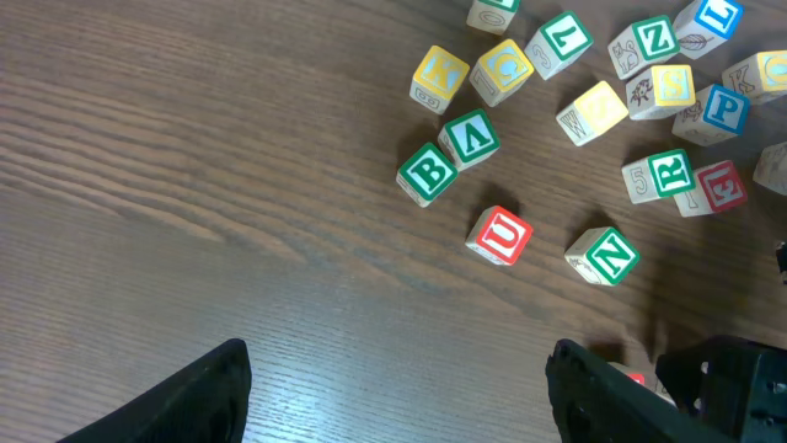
### How far would the fingers have to move in a straight line to touch the block seen at 561,42?
A) 145 millimeters
B) 271 millimeters
C) 77 millimeters
B

